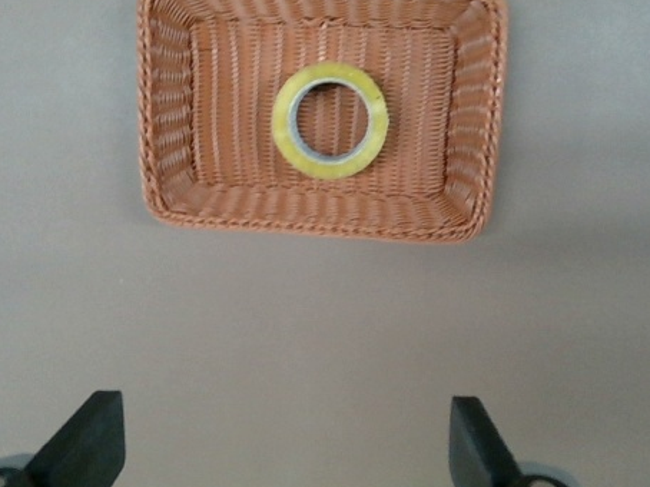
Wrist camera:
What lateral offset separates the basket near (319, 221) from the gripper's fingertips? right 6 mm
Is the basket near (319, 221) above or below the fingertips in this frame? above
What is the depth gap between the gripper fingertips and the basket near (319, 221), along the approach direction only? 400 mm
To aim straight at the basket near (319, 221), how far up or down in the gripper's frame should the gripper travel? up 23 mm
